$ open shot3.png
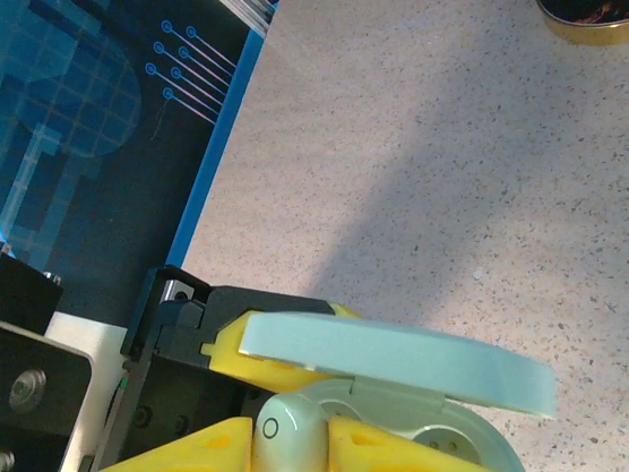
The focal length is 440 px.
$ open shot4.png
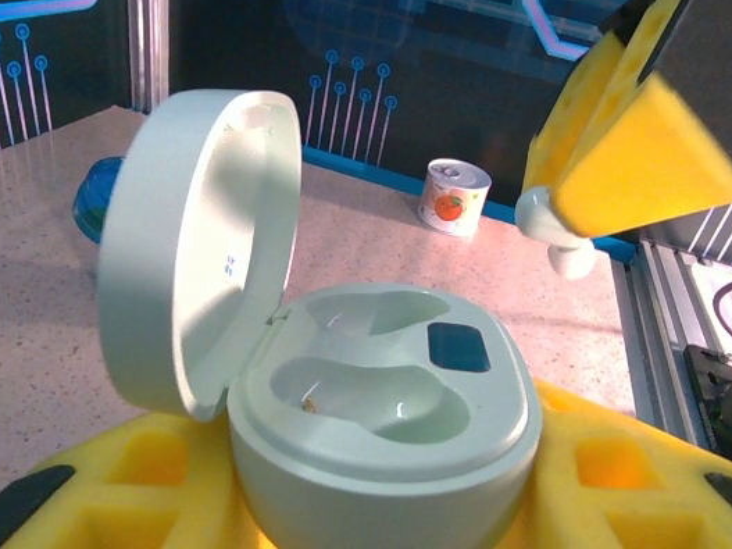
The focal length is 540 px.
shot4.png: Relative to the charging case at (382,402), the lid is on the left in the image.
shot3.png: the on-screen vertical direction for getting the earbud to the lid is up
